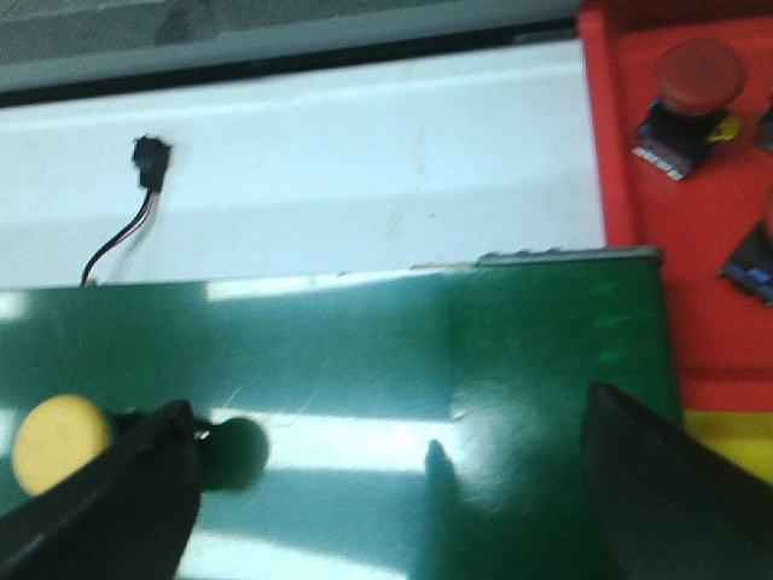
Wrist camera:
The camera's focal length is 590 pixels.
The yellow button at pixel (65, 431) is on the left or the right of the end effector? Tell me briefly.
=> For the yellow button at pixel (65, 431), it's left.
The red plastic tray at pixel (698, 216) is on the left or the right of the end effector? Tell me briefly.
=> For the red plastic tray at pixel (698, 216), it's right.
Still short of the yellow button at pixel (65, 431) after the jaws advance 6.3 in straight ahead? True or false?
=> false
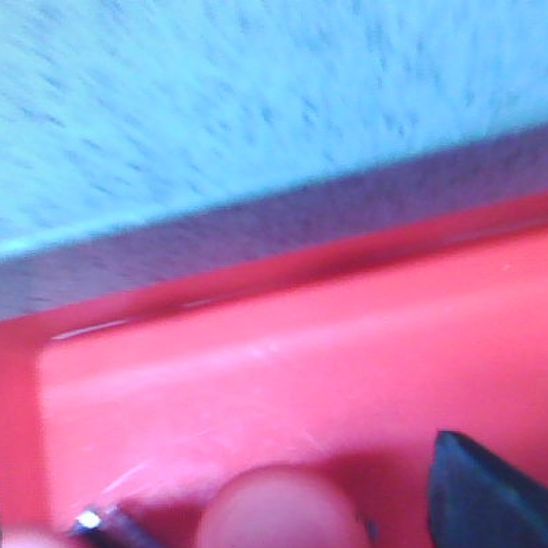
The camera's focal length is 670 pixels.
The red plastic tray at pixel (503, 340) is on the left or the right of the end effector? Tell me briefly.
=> For the red plastic tray at pixel (503, 340), it's right.
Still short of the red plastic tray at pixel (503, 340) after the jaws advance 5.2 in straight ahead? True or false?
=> false
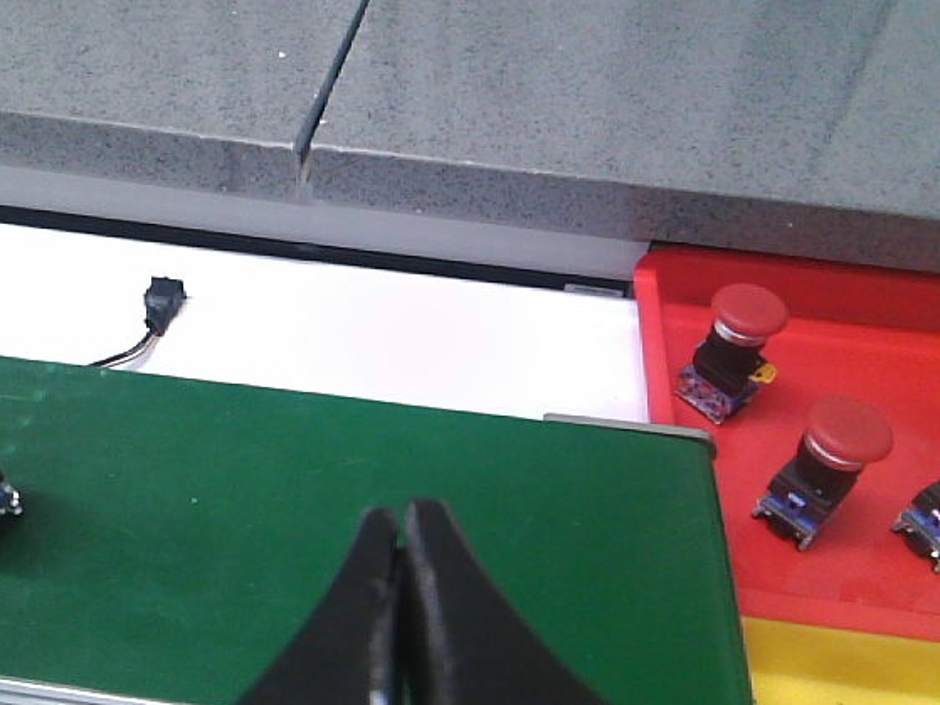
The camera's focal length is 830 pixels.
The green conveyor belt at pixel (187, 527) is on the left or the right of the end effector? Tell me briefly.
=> For the green conveyor belt at pixel (187, 527), it's left.
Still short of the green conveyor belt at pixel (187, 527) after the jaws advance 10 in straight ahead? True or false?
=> false
